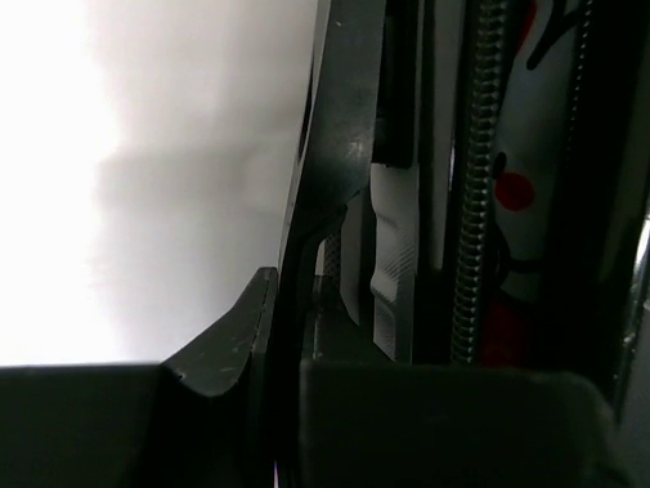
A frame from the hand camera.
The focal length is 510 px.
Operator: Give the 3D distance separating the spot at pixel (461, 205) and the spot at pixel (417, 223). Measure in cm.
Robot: 1.0 cm.
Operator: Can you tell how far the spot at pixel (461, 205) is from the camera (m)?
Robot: 0.095 m.
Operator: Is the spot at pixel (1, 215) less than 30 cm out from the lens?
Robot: Yes.
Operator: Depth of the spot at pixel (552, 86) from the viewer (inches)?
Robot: 3.5 in.
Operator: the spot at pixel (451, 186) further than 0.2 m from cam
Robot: No.
